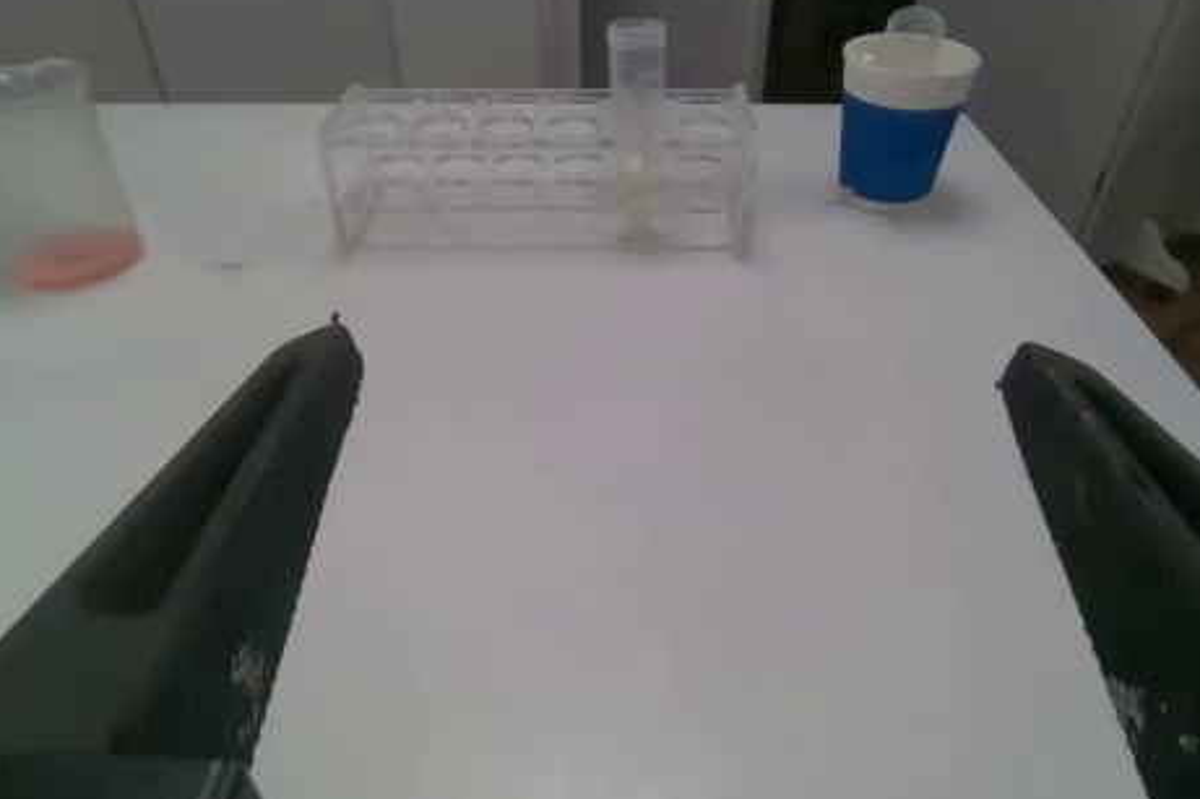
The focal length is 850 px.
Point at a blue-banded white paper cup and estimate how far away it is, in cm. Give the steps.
Location: (909, 68)
Edge pixels: (857, 199), (928, 12)
Size in the image = sqrt((928 - 857)**2 + (199 - 12)**2) = 200 px
Actual size ~ 11.5 cm
Distance = focal length * actual size / size in the image = 850 * 11.5 / 200 = 48.9 cm
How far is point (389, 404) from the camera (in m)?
0.39
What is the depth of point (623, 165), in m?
0.47
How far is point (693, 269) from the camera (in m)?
0.48
